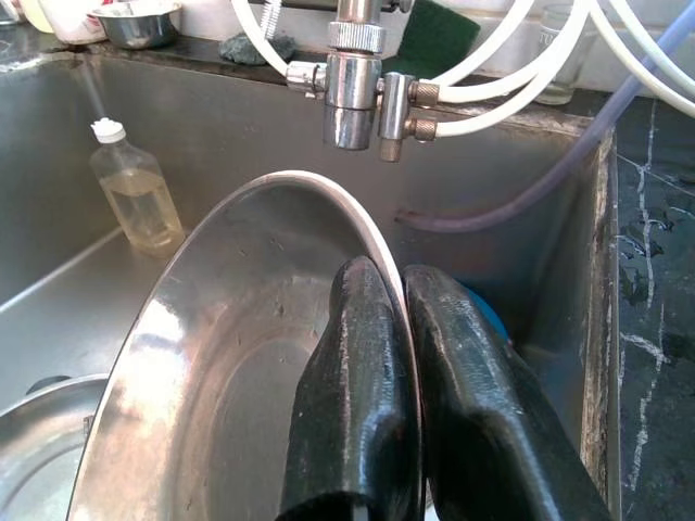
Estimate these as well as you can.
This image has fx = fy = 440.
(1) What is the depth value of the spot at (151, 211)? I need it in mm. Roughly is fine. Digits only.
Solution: 499
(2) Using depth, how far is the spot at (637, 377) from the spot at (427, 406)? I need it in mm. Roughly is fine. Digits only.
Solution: 111
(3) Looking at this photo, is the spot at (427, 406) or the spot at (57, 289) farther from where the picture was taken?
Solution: spot at (57, 289)
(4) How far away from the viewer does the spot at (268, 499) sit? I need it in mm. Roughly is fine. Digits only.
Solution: 148
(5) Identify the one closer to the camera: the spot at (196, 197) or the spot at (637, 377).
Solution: spot at (637, 377)
